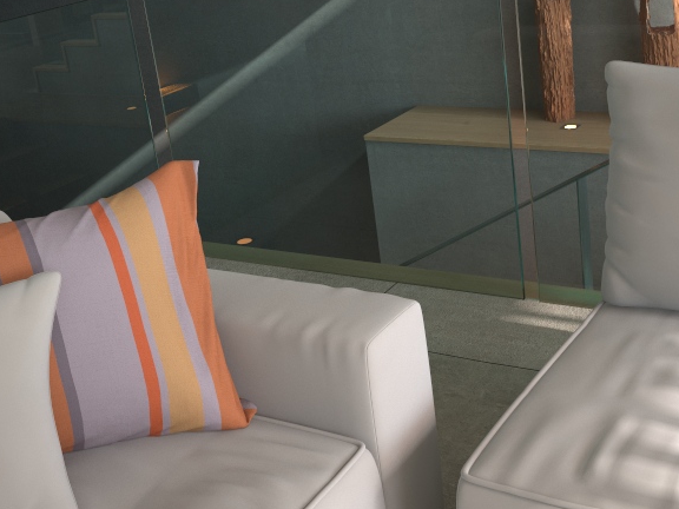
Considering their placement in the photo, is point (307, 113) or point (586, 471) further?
point (307, 113)

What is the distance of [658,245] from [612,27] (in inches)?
34.2

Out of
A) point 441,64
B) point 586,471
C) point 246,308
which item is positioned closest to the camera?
point 586,471

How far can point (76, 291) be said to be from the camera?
70.5 inches

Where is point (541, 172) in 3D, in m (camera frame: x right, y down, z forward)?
(0.58, -0.23, 2.95)

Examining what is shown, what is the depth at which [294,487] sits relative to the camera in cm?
171

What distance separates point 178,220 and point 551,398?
0.73 m

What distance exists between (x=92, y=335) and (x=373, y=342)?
47 cm

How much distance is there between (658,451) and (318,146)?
6.28 feet

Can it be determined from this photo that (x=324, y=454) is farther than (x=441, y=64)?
No

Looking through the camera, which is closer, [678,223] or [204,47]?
[678,223]

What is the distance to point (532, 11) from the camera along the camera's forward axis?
2767 millimetres

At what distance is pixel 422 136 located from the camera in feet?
10.2

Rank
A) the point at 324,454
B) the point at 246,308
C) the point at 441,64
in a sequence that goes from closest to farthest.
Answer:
the point at 324,454, the point at 246,308, the point at 441,64

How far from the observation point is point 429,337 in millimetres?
3007

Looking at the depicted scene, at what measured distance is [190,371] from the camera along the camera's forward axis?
6.04 feet

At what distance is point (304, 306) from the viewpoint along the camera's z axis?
192 cm

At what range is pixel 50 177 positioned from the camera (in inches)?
132

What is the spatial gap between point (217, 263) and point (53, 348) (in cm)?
199

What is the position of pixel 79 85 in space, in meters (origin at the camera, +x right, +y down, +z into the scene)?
(-0.84, -0.55, 3.40)

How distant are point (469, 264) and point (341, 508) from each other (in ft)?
5.15

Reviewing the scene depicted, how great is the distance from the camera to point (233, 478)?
5.74 feet

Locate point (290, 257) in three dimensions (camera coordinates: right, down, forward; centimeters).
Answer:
(-17, 1, 361)
